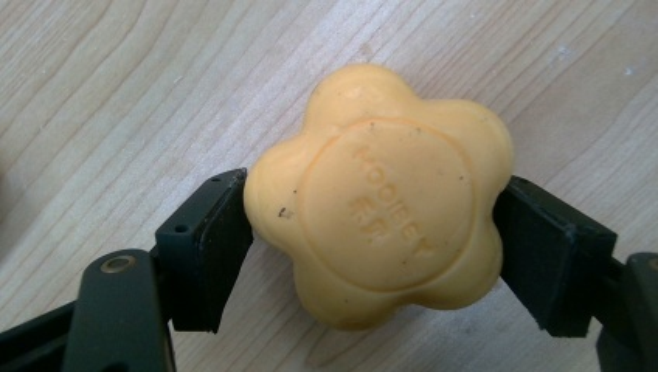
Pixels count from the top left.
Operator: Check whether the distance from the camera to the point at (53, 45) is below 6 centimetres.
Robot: nope
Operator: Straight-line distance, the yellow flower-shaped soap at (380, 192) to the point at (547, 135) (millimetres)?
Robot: 72 millimetres
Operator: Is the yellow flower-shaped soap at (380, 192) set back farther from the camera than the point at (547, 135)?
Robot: nope
